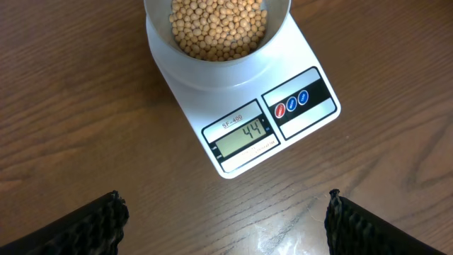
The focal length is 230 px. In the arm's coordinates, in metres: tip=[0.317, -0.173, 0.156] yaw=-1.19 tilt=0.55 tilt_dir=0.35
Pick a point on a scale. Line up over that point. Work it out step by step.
Scale: pixel (265, 101)
Where the gripper would land: (224, 173)
Offset right in the picture ≈ 0.042 m
Offset up in the picture ≈ 0.076 m
Picture right, in the arm's axes = (cos(yaw), sin(yaw)) = (cos(-1.19), sin(-1.19)) = (0.372, -0.928)
Picture up, in the arm's axes = (-sin(yaw), cos(yaw)) = (0.928, 0.372)
Move = offset right × picture right + offset up × picture up = 0.042 × (0.372, -0.928) + 0.076 × (0.928, 0.372) = (0.086, -0.011) m
New position = tip + move = (0.317, -0.173) + (0.086, -0.011) = (0.403, -0.184) m
Distance to move = √(0.086² + (-0.011)²) = 0.087 m
Lined up before the move (within 0.02 m)? 0.087 ≥ 0.02, so no
